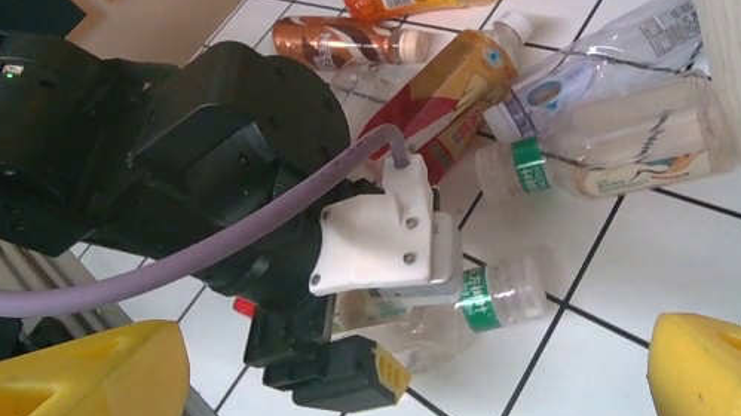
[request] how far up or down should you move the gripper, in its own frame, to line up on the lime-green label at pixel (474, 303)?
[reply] down: 176 mm
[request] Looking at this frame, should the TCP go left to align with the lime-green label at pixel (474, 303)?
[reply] no
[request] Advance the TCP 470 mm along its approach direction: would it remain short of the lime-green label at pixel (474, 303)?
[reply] no
